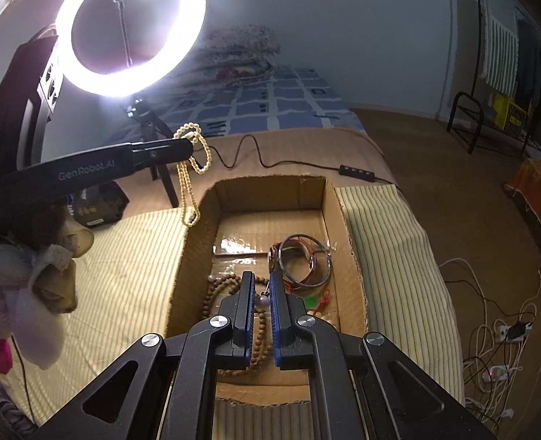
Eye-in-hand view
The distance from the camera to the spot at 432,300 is 0.221 meters.
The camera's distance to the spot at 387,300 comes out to 0.229 meters.
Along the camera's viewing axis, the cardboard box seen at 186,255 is 0.232 meters out.
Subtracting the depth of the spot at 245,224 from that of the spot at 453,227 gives 0.358 meters.
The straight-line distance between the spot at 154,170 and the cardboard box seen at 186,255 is 0.291 meters.
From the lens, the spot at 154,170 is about 0.427 meters away.
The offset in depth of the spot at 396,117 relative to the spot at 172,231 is 1.023 meters.
